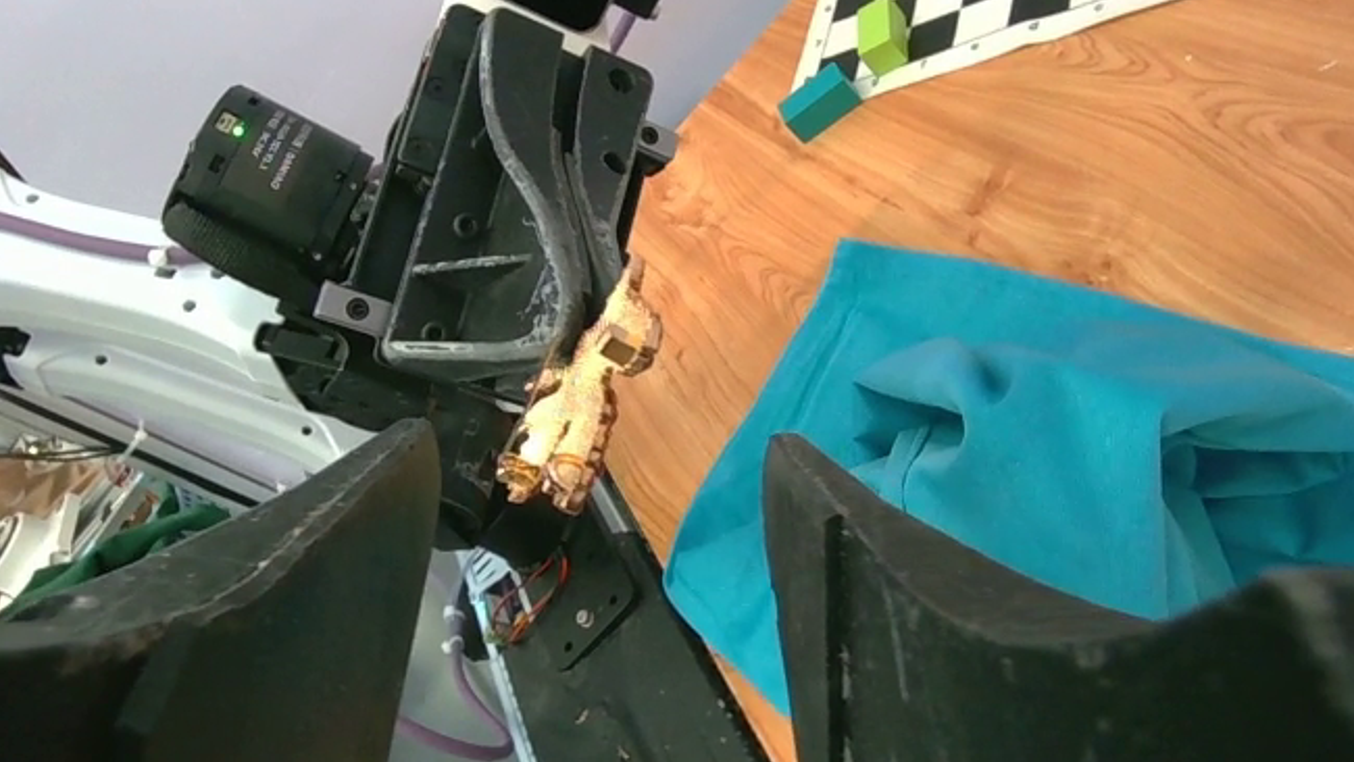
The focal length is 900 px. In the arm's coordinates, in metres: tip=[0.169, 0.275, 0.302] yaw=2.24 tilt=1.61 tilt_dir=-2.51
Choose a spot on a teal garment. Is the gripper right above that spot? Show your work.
Teal garment: pixel (1152, 452)
Where the gripper would land: (597, 440)
Gap right in the image ≈ 0.060 m
Gap up in the image ≈ 0.060 m
Image right, in the arm's axes = (cos(yaw), sin(yaw)) = (cos(2.24), sin(2.24)) = (-0.620, 0.784)
Image up, in the arm's axes = (-sin(yaw), cos(yaw)) = (-0.784, -0.620)
Move = gap right × image right + gap up × image up = 0.060 × (-0.620, 0.784) + 0.060 × (-0.784, -0.620) = (-0.084, 0.010) m
New position = tip + move = (0.169, 0.275) + (-0.084, 0.010) = (0.085, 0.285) m
Distance to move = √((-0.084)² + 0.010²) = 0.085 m
Lined up (within 0.02 m)? 0.085 ≥ 0.02, so no
